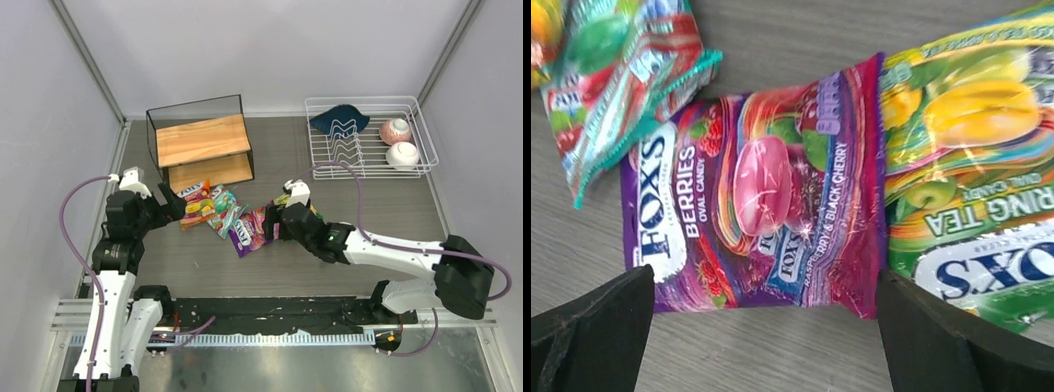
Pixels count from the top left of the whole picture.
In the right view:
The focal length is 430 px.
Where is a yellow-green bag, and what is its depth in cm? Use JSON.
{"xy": [998, 154], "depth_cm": 19.8}
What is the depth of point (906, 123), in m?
0.214
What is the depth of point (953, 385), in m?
0.088
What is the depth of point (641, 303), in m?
0.137
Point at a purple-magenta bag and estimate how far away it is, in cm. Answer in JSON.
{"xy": [758, 192], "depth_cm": 22.3}
